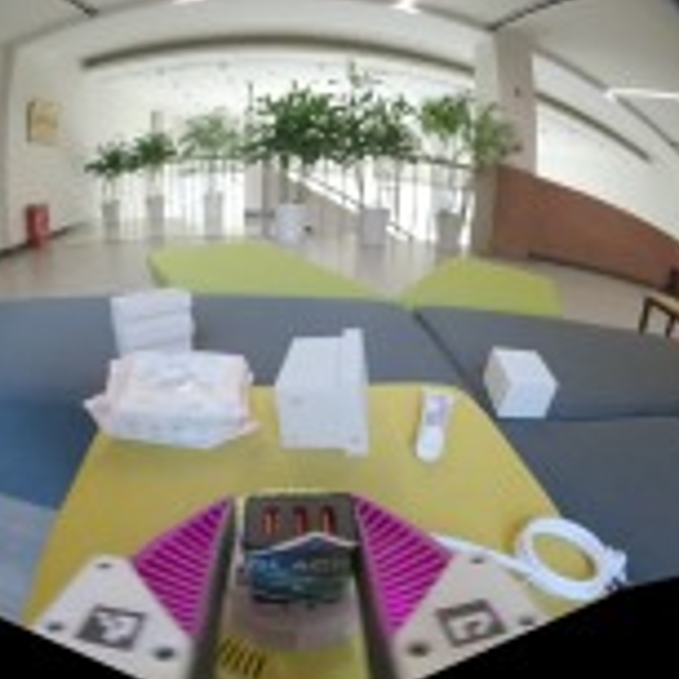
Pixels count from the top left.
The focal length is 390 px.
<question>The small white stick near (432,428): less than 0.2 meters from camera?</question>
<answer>No.</answer>
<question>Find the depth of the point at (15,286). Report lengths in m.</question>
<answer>About 2.27 meters.</answer>
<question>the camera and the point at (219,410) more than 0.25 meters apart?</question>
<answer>Yes.</answer>
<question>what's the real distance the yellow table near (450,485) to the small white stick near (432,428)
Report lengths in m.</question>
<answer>About 0.06 meters.</answer>
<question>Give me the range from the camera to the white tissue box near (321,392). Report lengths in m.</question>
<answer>About 0.31 meters.</answer>
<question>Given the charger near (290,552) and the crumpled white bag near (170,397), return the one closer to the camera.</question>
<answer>The charger.</answer>
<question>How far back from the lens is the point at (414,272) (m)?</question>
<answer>About 3.17 meters.</answer>
